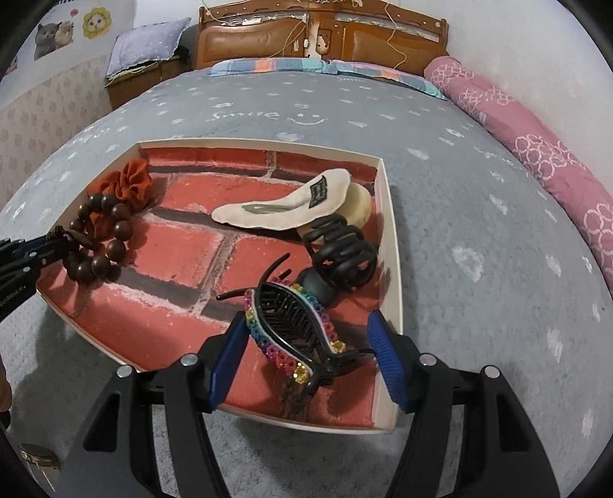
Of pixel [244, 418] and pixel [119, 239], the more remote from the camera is pixel [119, 239].
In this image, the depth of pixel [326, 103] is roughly 49 cm.
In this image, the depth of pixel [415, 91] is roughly 88 cm.
